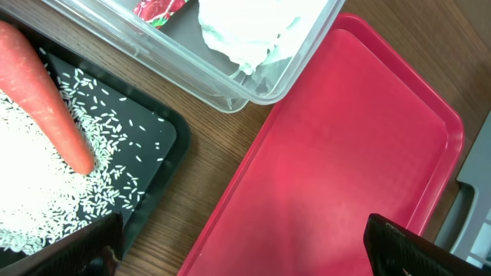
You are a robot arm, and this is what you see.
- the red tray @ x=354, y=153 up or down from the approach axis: down
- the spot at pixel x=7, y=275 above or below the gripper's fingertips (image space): below
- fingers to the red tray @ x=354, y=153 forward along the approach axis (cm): 21.5
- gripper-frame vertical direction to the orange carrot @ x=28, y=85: up
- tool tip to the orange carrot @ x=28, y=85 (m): 0.202
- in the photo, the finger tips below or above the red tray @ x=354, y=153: below
